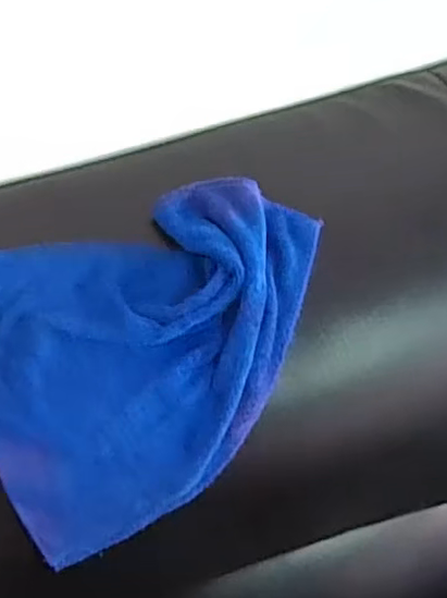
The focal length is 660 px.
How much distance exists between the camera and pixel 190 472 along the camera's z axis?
1.314 feet

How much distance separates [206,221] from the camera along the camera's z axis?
41.6 cm

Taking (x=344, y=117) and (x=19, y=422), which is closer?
(x=19, y=422)

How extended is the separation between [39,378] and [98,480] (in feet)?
0.229

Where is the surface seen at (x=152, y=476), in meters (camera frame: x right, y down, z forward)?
(-0.042, 0.104, 0.403)

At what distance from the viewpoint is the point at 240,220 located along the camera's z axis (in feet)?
1.356

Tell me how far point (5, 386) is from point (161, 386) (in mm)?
91

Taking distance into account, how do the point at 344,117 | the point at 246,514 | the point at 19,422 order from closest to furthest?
the point at 19,422
the point at 344,117
the point at 246,514

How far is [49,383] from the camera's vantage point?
0.393 meters

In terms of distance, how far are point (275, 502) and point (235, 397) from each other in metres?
0.296

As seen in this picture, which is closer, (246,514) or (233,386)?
(233,386)

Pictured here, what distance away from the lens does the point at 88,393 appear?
39.5 cm

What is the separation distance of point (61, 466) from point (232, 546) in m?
0.326

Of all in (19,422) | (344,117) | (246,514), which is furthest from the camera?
(246,514)

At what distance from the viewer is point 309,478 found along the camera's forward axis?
2.112ft

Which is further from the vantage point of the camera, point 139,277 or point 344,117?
point 344,117

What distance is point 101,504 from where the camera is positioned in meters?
0.407

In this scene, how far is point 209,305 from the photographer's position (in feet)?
1.298

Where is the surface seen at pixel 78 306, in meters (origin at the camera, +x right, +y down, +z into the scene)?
(-0.088, 0.004, 0.404)

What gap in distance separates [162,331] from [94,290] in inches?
2.09

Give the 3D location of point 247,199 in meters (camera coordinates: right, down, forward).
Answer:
(0.015, -0.063, 0.422)

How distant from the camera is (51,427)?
394mm
